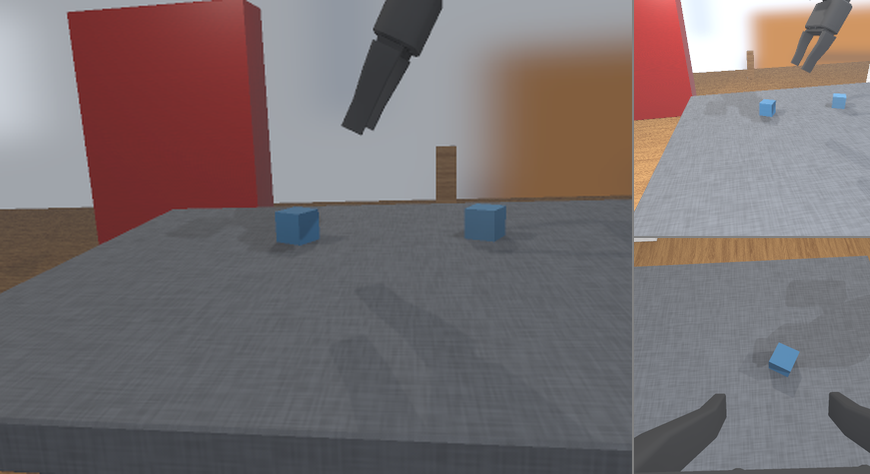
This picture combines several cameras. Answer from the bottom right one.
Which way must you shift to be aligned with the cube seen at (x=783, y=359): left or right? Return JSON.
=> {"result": "right"}
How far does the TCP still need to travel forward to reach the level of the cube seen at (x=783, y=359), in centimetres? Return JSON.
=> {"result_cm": 10.2}
